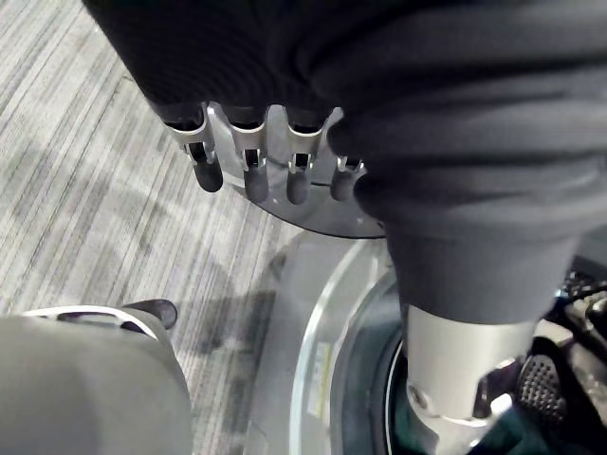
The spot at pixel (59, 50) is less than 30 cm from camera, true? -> no
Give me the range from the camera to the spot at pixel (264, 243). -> 62.6 cm
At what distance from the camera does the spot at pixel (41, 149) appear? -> 49.4 cm
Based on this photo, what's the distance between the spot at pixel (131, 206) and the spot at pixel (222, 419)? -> 42.4 cm
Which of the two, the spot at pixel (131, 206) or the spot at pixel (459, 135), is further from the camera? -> the spot at pixel (131, 206)
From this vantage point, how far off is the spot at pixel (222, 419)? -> 51.7 cm
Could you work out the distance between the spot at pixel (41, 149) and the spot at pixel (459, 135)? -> 67.8 cm
